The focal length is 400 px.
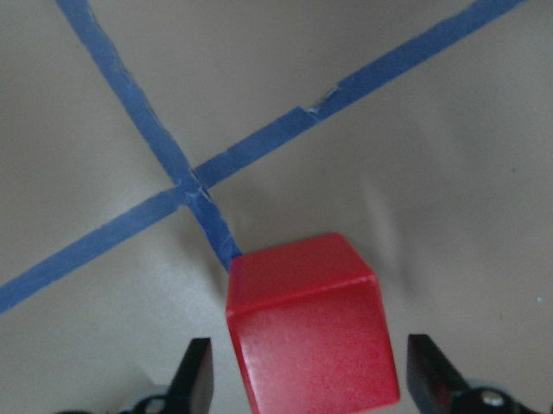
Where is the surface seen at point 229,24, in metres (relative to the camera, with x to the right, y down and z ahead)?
(-0.019, -0.067, 0.148)

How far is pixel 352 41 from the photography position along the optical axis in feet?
0.501

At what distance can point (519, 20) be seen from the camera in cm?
15.5

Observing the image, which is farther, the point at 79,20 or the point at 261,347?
the point at 79,20

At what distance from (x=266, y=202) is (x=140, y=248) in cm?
5.5

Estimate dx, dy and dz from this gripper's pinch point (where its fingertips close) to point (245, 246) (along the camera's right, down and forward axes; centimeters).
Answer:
(-2.6, -4.2, 0.8)

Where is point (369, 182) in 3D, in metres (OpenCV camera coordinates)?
(0.036, -0.009, 0.165)

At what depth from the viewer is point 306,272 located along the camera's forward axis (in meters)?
0.135

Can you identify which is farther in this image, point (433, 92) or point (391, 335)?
point (391, 335)

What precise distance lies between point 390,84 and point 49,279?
16.0 cm

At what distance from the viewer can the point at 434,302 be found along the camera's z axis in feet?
0.587

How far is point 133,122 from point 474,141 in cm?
13.7

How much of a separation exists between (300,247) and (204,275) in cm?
4.3

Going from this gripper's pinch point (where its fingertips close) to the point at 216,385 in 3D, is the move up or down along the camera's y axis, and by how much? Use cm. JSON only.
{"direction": "down", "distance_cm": 2.2}

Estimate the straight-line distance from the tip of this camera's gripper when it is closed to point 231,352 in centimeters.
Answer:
3.8

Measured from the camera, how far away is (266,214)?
165 millimetres

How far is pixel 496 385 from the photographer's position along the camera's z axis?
191 millimetres

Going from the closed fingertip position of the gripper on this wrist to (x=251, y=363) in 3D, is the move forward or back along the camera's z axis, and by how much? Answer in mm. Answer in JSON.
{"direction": "back", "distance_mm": 37}

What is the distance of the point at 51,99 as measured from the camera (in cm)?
15.0

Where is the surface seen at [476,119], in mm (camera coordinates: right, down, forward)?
(79, -35, 162)

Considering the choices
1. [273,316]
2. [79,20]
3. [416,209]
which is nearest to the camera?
[273,316]

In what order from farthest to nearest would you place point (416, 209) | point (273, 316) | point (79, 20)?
point (416, 209) → point (79, 20) → point (273, 316)

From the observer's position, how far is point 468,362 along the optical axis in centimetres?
18.7

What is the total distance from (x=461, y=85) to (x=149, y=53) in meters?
0.122

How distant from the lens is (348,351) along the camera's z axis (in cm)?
12.4

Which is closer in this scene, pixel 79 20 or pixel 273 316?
pixel 273 316
